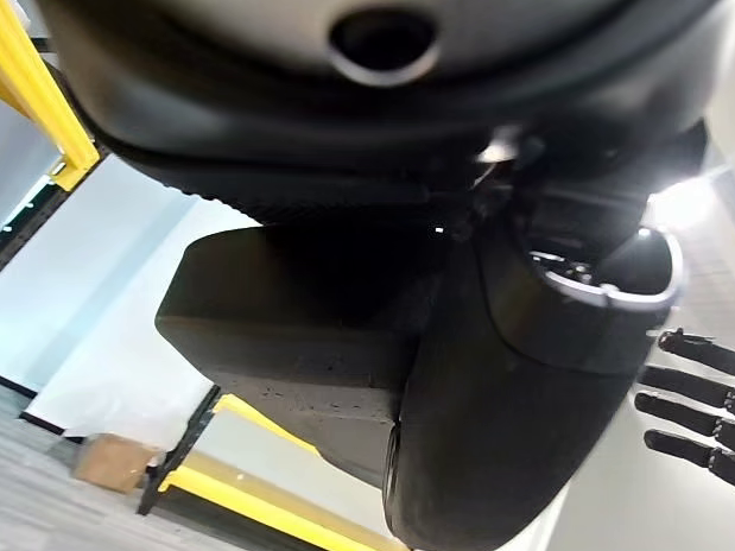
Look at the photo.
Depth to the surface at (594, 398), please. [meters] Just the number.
0.064
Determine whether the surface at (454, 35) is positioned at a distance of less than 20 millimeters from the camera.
no
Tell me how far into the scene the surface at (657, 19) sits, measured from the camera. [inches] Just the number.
1.5
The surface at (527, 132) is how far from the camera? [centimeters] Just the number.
5.1
